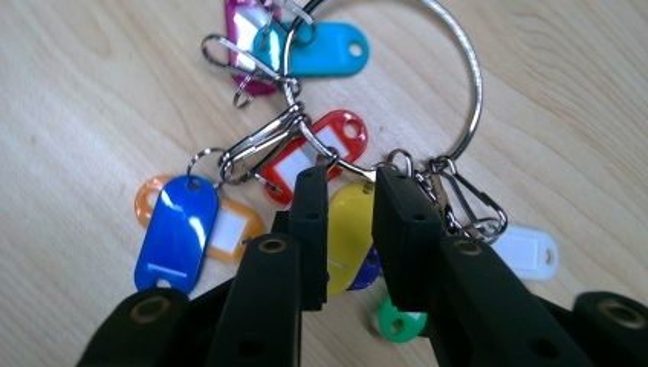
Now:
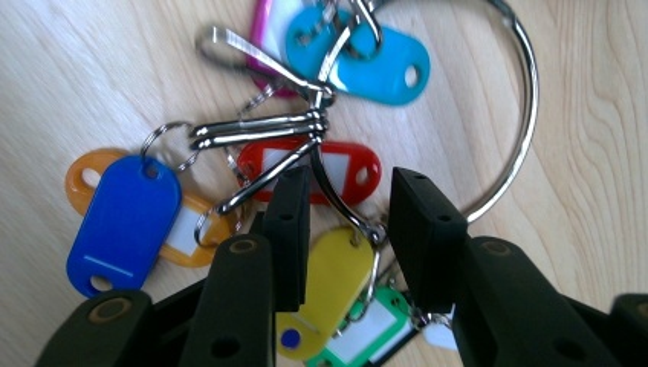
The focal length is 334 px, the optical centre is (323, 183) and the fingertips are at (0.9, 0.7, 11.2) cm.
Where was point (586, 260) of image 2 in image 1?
[608, 153]
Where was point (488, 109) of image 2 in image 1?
[430, 54]
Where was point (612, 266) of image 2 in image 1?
[643, 152]
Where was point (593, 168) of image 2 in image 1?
[554, 70]
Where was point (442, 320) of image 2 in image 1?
[484, 232]
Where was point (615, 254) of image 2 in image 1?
[636, 139]
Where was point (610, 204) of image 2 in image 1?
[593, 94]
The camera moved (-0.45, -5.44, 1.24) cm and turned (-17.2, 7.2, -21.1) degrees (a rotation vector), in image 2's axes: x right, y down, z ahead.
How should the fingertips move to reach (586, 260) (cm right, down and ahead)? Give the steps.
In image 1: (608, 153)
Lens distortion: small
Corrected for the turn = (608, 153) rotated by (17.2, -7.2, 21.1) degrees = (559, 150)
Parallax in y = 150 - 260 = -110 px
Pixels from centre = 150 - 183 = -33 px
Depth = (focal length · move down - pixels from centre · move ahead) / parallax = (334 · (-5.44) - (-33) · 1.24) / (-110) = (-1816.96 - (-40.92)) / (-110) = -1776.04 / (-110) = 16.1 cm
Right of the camera ≈ 12.8 cm
Down from the camera ≈ 3.8 cm
Offset = (right, down, depth) - fingertips = (12.8, 3.8, 16.1) - (0.9, 0.7, 11.2) = (11.9, 3.1, 4.9) cm
If I closed now, would that point be between the fingertips? no
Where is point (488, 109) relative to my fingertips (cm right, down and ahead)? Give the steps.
In image 1: (430, 54)
Lens distortion: small
Corrected for the turn = (430, 54) rotated by (17.2, -7.2, 21.1) degrees = (461, -20)
Parallax in y = -20 - 109 = -129 px
Pixels from centre = -20 - 183 = -203 px
Depth = (focal length · move down - pixels from centre · move ahead) / parallax = (334 · (-5.44) - (-203) · 1.24) / (-129) = (-1816.96 - (-251.72)) / (-129) = -1565.24 / (-129) = 12.1 cm
Right of the camera = (x - centre x) · depth / focal length = (488 - 323) · 12.1 / 334 = 6.0 cm
Down from the camera = (y - centre y) · depth / focal length = (109 - 183) · 12.1 / 334 = -2.7 cm
Offset = (right, down, depth) - fingertips = (6.0, -2.7, 12.1) - (0.9, 0.7, 11.2) = (5.1, -3.4, 0.9) cm
If I closed now, would that point be between the fingertips? no
